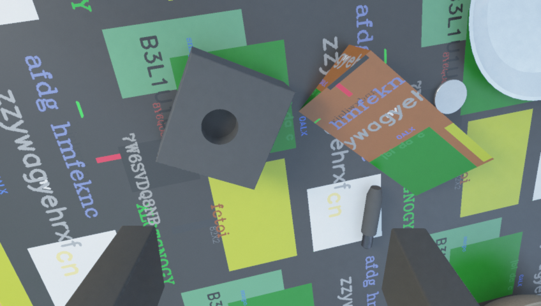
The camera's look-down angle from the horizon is 66 degrees.
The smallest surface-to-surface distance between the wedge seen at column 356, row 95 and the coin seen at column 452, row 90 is 0.2 inches.
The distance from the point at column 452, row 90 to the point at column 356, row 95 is 3.2 inches.
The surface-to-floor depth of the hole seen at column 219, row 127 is 0.5 inches.
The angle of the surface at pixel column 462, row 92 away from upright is 90 degrees.
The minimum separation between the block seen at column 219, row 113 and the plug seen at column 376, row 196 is 3.7 inches.
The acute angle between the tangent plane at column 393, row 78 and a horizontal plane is 31 degrees.
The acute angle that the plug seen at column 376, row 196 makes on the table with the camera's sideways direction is 88 degrees.
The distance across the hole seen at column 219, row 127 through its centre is 0.8 inches.
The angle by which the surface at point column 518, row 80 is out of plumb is 68 degrees.
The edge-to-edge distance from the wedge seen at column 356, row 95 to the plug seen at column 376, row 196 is 0.4 inches.
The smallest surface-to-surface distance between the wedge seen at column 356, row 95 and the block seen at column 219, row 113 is 0.7 inches.
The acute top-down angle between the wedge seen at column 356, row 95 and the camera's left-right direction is 37 degrees.
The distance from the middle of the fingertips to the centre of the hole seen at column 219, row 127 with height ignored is 0.3 inches.
